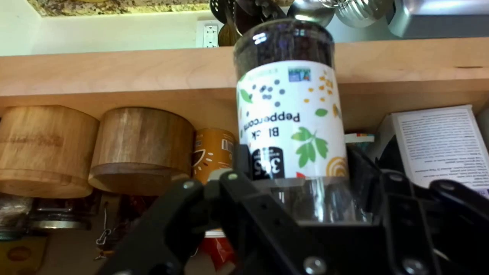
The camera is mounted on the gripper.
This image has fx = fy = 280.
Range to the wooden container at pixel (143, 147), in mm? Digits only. 248
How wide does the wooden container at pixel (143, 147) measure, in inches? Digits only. 3.4
